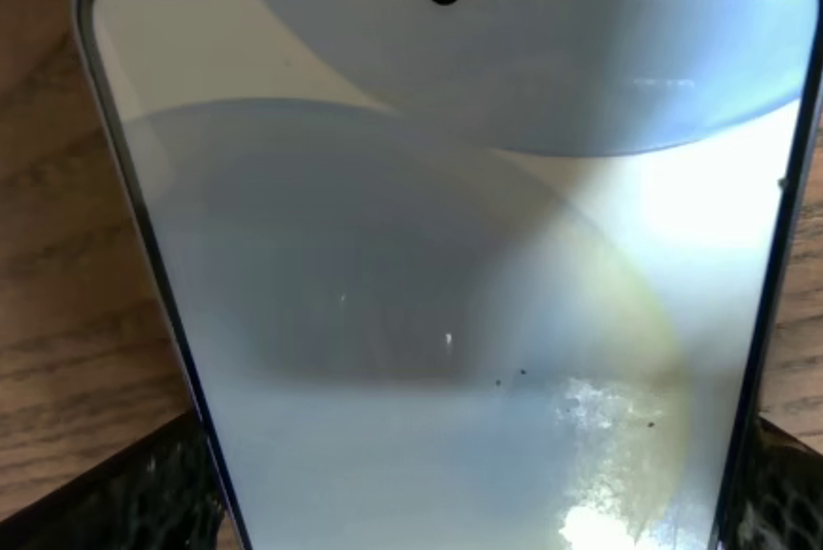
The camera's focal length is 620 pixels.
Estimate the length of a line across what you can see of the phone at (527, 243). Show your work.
Actual size ≈ 7.3 cm
Edges: (148, 257), (789, 235)
Apparent size = √((789 − 148)² + (257 − 235)²) = 641 px
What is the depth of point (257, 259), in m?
0.070
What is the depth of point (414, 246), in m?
0.068
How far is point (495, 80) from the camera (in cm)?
5.9
